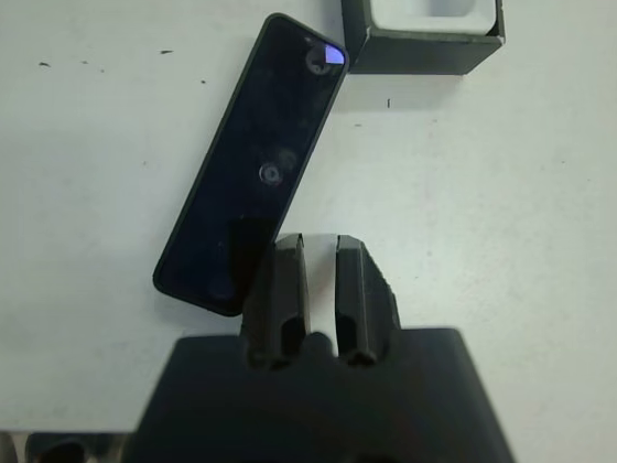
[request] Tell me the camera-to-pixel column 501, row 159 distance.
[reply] approximately 13.1 cm
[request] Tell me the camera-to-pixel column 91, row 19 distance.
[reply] approximately 11.1 cm
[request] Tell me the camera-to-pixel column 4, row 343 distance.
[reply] approximately 10.2 cm
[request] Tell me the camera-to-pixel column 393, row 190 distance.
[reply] approximately 12.4 cm
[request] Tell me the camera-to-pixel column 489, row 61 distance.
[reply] approximately 13.3 cm
